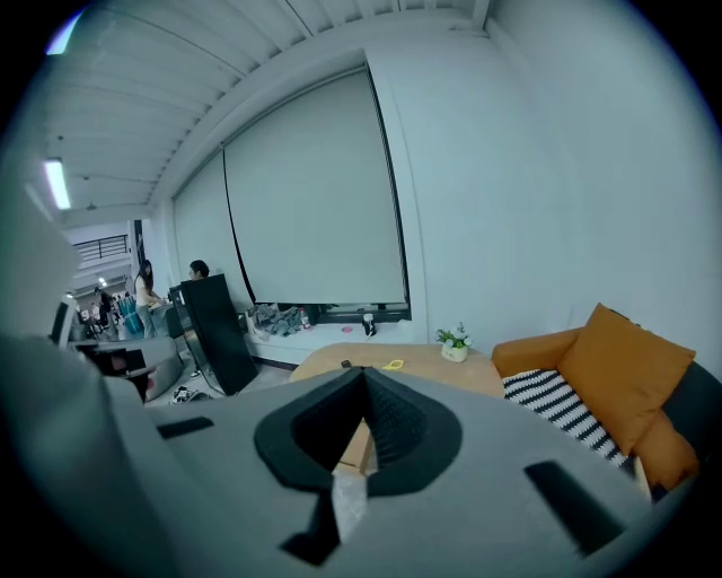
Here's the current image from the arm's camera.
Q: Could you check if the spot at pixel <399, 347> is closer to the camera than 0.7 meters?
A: no
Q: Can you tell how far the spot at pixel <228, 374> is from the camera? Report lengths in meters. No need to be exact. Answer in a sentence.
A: The spot at pixel <228, 374> lies at roughly 1.13 meters from the camera.
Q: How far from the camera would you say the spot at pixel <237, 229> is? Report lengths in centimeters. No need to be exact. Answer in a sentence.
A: The spot at pixel <237, 229> has a depth from the camera of 155 centimeters.
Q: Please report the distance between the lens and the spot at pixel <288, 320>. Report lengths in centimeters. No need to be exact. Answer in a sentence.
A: Looking through the camera, the spot at pixel <288, 320> is about 151 centimeters away.
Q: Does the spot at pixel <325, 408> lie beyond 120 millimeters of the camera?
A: no
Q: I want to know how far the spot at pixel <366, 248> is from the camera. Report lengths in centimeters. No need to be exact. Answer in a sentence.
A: Measured from the camera, the spot at pixel <366, 248> is 117 centimeters away.
